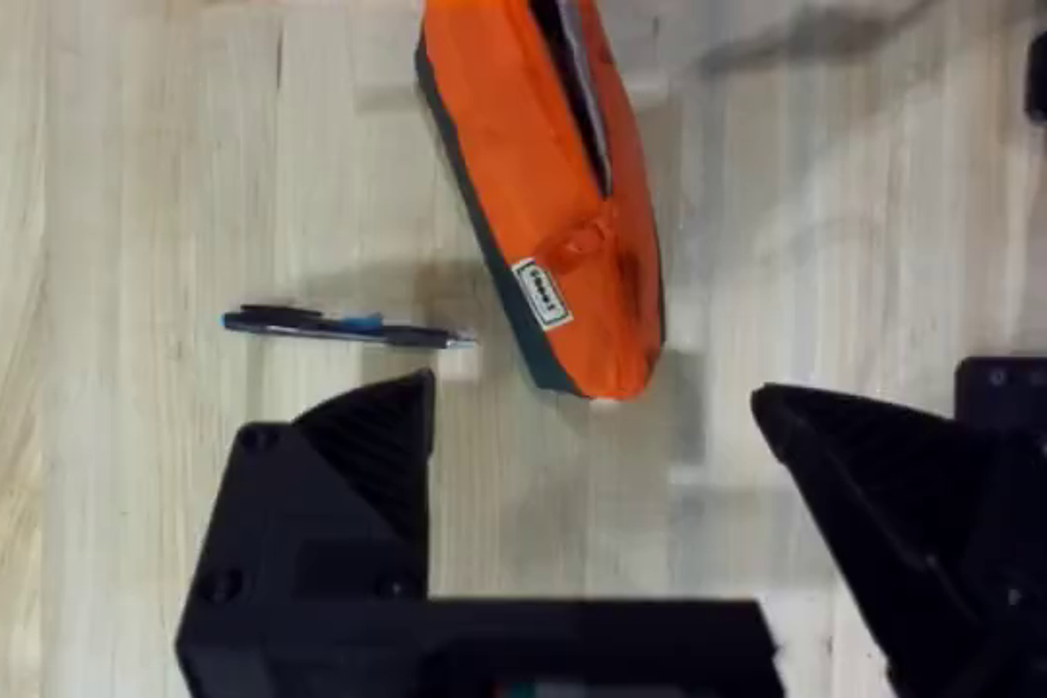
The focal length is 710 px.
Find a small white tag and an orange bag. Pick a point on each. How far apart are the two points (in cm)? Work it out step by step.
Small white tag: at (539, 284), depth: about 35.0 cm
Orange bag: at (522, 86), depth: about 30.9 cm
Offset in the image plane: about 8.3 cm
Depth offset = 35.0 - 30.9 = 4.1 cm
Total distance = sqrt(offset in the image plane^2 + depth offset^2) = sqrt(8.3^2 + 4.1^2) = 9.3 cm
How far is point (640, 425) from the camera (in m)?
0.396
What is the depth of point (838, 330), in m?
0.389
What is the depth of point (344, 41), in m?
0.401
